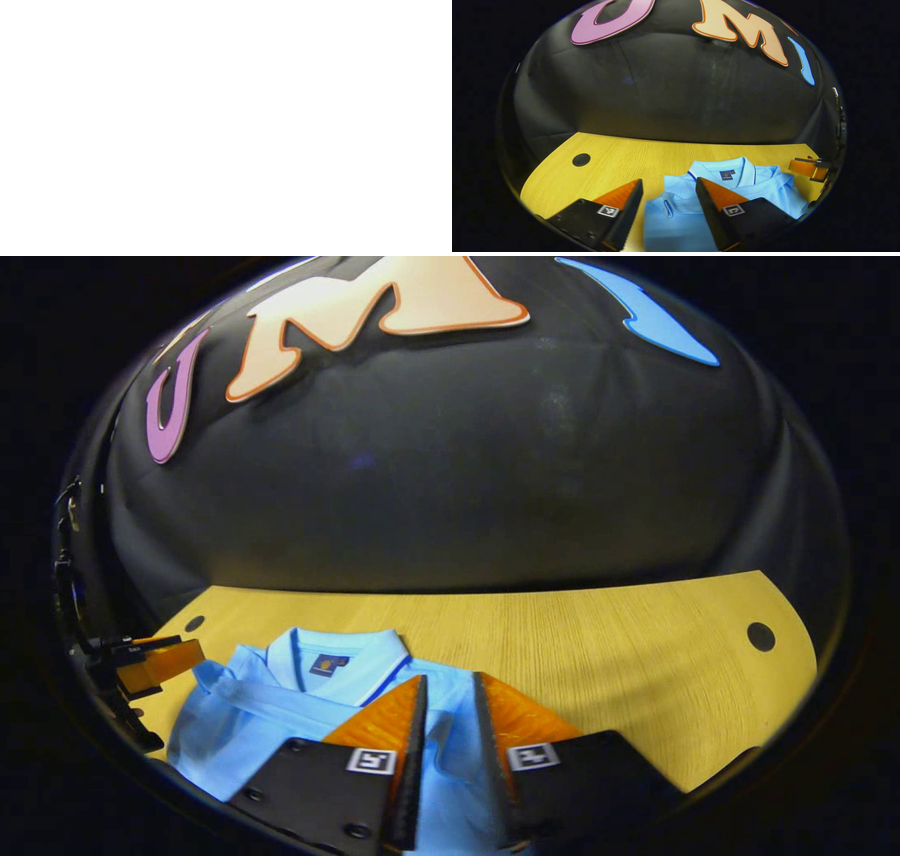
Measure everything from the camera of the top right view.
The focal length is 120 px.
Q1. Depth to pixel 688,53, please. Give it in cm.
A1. Approximately 20.6 centimeters.

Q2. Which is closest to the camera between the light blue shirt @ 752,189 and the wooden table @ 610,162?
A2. The light blue shirt.

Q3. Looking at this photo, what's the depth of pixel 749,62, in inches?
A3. Approximately 8.3 inches.

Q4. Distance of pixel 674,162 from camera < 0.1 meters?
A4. No.

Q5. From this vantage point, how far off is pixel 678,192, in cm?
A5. Approximately 17.1 centimeters.

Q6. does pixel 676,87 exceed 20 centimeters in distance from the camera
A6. Yes.

